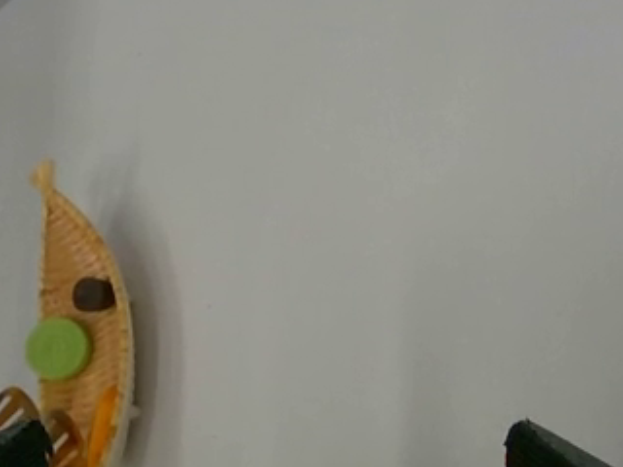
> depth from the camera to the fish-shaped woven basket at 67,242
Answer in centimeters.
About 53.9 centimeters.
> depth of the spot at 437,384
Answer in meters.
0.339 meters.
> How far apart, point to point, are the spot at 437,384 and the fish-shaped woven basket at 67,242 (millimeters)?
Somewhere around 310 millimeters.
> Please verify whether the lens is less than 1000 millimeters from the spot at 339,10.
yep
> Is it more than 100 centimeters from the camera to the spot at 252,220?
nope
